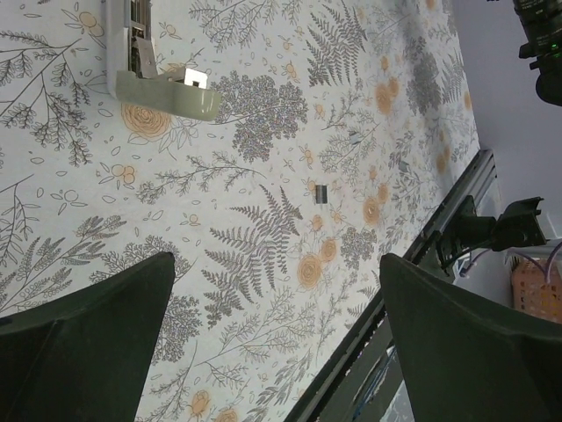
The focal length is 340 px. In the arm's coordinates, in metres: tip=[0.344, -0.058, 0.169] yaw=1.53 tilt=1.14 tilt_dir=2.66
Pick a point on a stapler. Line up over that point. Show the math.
Stapler: pixel (178, 92)
Going straight down, the gripper lands at: (139, 252)
Gap right in the image ≈ -0.026 m, ignoring height (the point only appears right of the landing spot because of the viewpoint)
Gap up in the image ≈ 0.081 m
Image right, in the arm's axes = (cos(yaw), sin(yaw)) = (cos(1.53), sin(1.53)) = (0.041, 0.999)
Image up, in the arm's axes = (-sin(yaw), cos(yaw)) = (-0.999, 0.041)
Move = gap right × image right + gap up × image up = -0.026 × (0.041, 0.999) + 0.081 × (-0.999, 0.041) = (-0.082, -0.023) m
New position = tip + move = (0.344, -0.058) + (-0.082, -0.023) = (0.262, -0.081) m
Distance to move = √((-0.082)² + (-0.023)²) = 0.085 m
Lined up before the move (within 0.02 m)? 0.085 ≥ 0.02, so no
